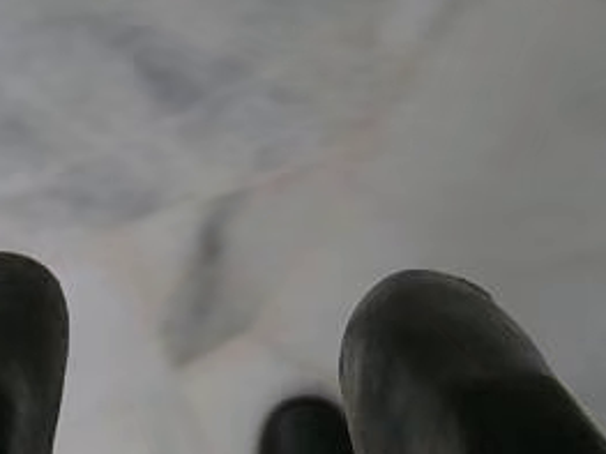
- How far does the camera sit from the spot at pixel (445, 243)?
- 65.4 cm
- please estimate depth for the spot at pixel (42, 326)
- 9.2 cm
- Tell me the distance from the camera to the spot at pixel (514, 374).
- 8.1 cm
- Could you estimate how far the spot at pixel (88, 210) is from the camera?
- 63.3 cm
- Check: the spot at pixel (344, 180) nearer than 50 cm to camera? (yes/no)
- No
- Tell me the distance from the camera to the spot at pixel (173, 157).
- 63.9 cm
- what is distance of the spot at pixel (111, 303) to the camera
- 63.3 cm
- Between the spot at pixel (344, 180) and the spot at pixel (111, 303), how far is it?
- 17.8 cm
